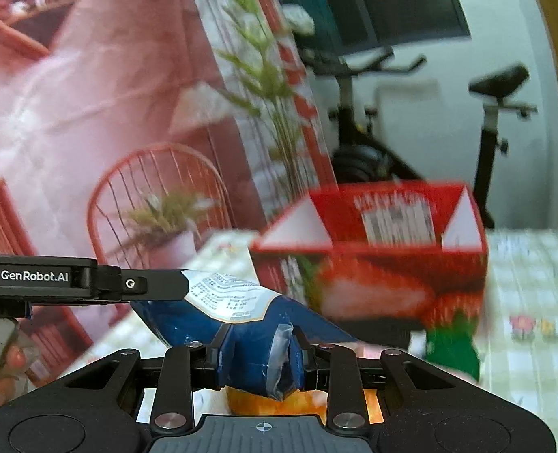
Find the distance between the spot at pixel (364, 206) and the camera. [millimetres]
about 546 mm

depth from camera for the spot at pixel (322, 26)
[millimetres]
about 1452 mm

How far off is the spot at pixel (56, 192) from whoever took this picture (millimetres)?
about 547 mm

